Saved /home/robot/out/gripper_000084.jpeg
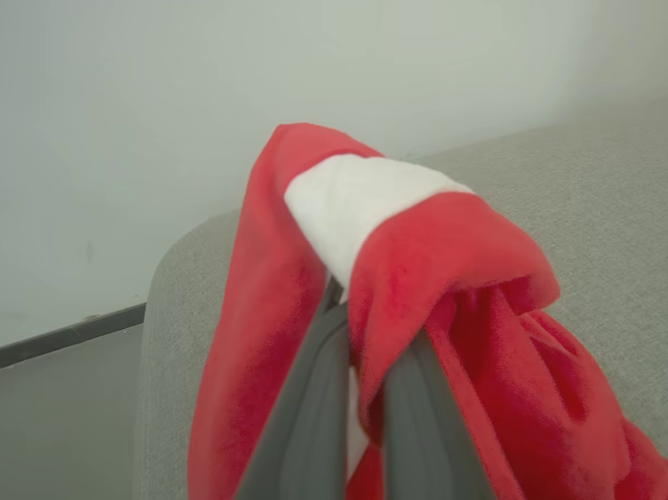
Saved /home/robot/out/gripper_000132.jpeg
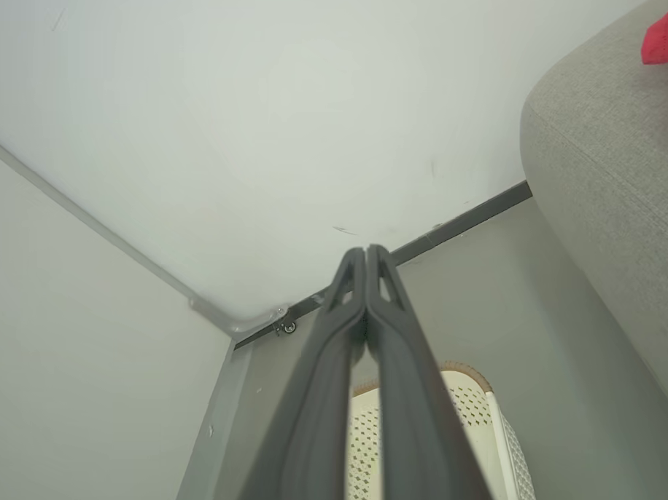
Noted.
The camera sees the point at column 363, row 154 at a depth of 77.9 centimetres.
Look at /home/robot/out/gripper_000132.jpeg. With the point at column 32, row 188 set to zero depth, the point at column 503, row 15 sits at -25.8 centimetres.
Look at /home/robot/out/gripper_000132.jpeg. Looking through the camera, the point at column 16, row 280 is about 74.2 centimetres away.
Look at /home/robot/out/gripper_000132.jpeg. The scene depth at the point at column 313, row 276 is 101.2 centimetres.
